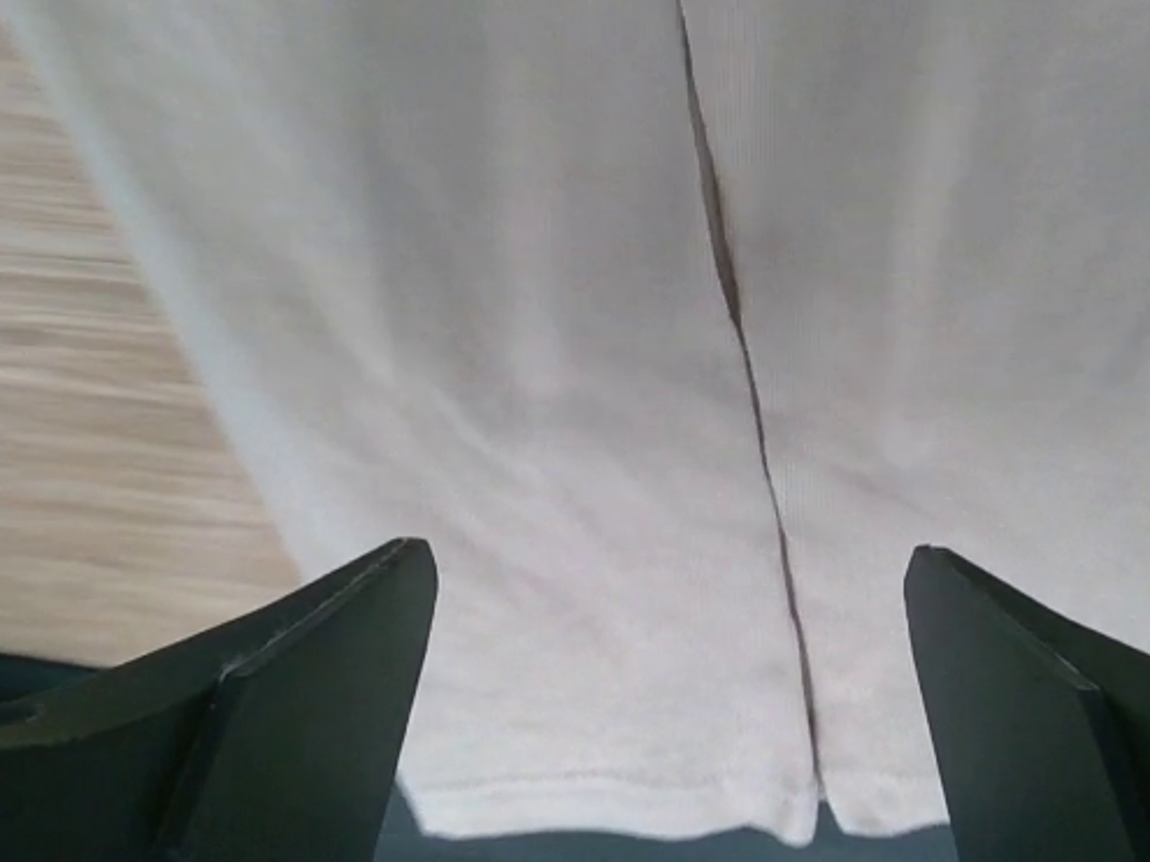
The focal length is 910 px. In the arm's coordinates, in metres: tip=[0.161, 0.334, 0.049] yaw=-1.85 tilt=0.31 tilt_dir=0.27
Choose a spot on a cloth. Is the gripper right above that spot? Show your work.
Cloth: at (1065, 182)
Where the gripper would land: (701, 429)
Error right in the picture ≈ 0.059 m
Error up in the picture ≈ 0.053 m
Picture right, in the arm's axes = (cos(yaw), sin(yaw)) = (cos(-1.85), sin(-1.85)) = (-0.276, -0.961)
Picture up, in the arm's axes = (-sin(yaw), cos(yaw)) = (0.961, -0.276)
Move = error right × picture right + error up × picture up = 0.059 × (-0.276, -0.961) + 0.053 × (0.961, -0.276) = (0.035, -0.071) m
Target = tip + move = (0.161, 0.334) + (0.035, -0.071) = (0.196, 0.263) m
Length of the move = √(0.035² + (-0.071)²) = 0.079 m
Lined up (within 0.02 m)? 0.079 ≥ 0.02, so no
